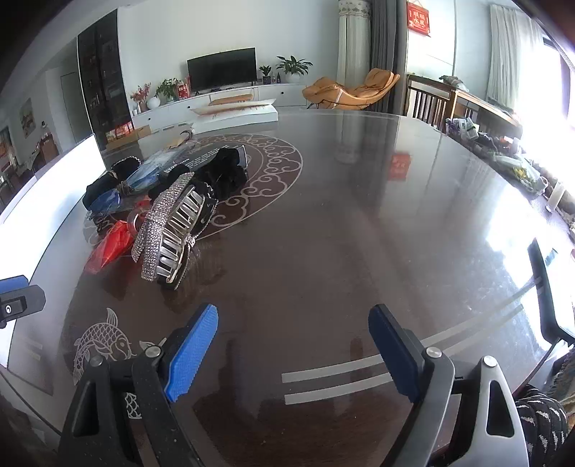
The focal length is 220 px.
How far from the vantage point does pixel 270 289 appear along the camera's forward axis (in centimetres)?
15.7

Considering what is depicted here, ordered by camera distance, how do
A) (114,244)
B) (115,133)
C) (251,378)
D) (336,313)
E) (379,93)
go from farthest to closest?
(115,133) → (379,93) → (114,244) → (336,313) → (251,378)

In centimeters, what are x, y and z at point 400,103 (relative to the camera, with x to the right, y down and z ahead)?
(120.2, -157.9, 184.0)

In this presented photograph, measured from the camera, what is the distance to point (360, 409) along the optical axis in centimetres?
9.7

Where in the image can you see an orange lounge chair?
(351, 93)

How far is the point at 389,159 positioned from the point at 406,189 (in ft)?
0.307

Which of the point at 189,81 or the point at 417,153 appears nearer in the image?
the point at 417,153

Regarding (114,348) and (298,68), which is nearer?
(114,348)

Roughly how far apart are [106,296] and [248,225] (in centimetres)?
15.7

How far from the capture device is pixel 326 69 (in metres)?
2.171

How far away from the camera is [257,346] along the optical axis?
12.8 centimetres

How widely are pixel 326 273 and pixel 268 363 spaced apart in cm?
7.9

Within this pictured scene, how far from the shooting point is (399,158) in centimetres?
31.6

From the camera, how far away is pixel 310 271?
16.7 centimetres

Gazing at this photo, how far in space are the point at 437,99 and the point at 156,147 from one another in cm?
225.4

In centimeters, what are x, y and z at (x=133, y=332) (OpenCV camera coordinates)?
(-11.9, 6.5, 12.8)

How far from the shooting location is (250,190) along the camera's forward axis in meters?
0.248

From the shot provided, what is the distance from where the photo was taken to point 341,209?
0.219 m

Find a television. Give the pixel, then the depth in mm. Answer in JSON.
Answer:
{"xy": [221, 74], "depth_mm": 2095}
